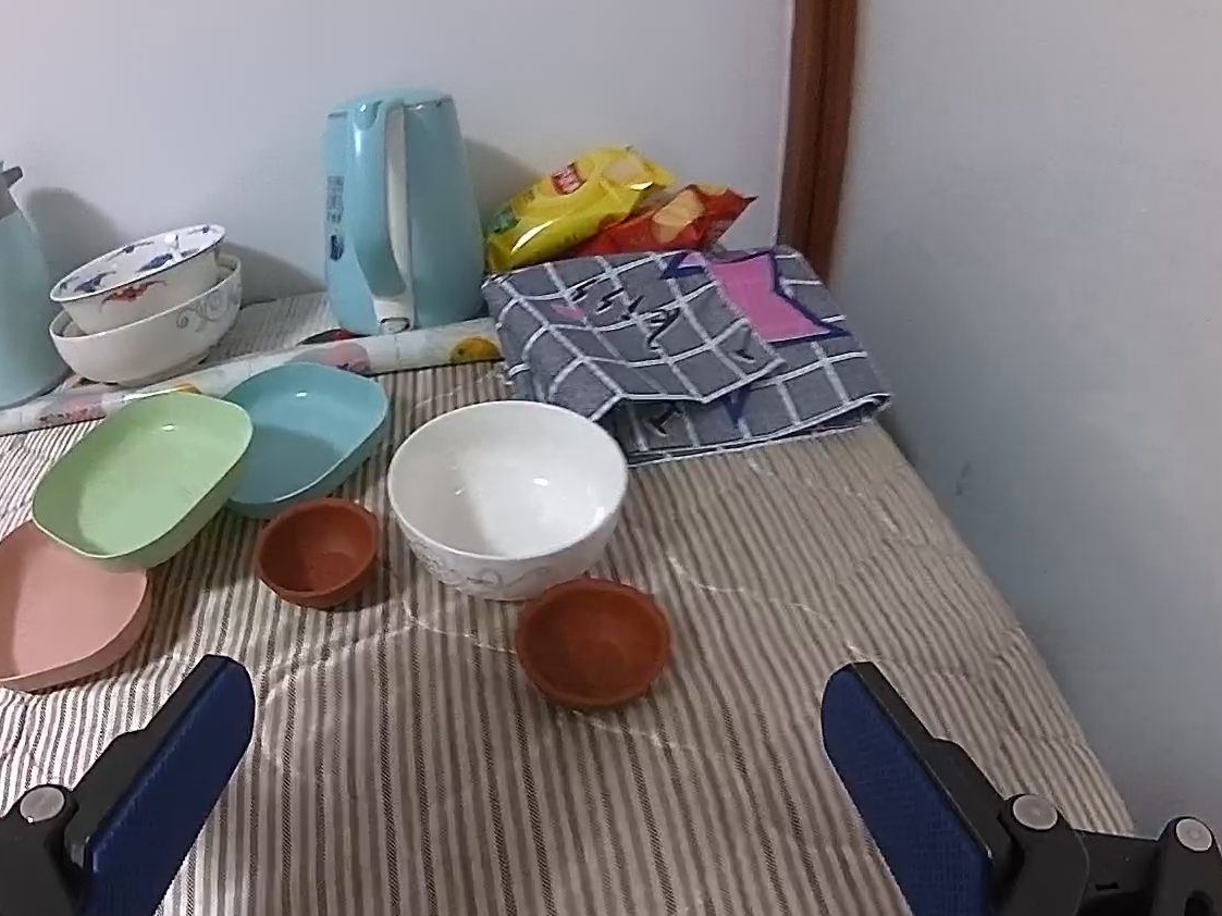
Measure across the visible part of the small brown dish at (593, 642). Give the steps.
True size ≈ 7.2 cm
Edges: (517, 627), (667, 661)
Apparent size = √((667 - 517)² + (661 - 627)²) = 154 px
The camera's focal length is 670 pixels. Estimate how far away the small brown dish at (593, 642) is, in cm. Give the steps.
Depth = focal length · true size / apparent size = 670 · 7.2 / 154 = 31.3 cm
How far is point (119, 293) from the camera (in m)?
0.453
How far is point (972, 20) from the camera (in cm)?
35.8
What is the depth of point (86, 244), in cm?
57.2
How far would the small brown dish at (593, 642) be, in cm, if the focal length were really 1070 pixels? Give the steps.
Depth = focal length · true size / apparent size = 1070 · 7.2 / 154 = 50.0 cm
